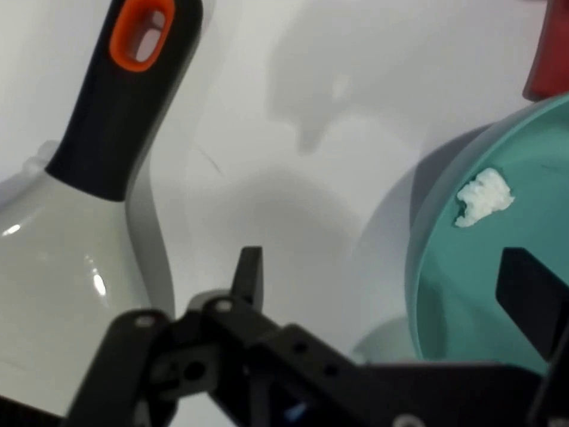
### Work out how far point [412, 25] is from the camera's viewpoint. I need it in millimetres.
Roughly 210 mm from the viewpoint.

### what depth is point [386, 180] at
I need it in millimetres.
I'd estimate 231 mm.

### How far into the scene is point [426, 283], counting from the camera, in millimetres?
Maybe 231 mm.

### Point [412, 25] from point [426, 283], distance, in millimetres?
Around 130 mm, point to point.

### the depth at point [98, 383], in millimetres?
It's about 89 mm away.

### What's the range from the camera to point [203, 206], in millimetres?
Around 234 mm.

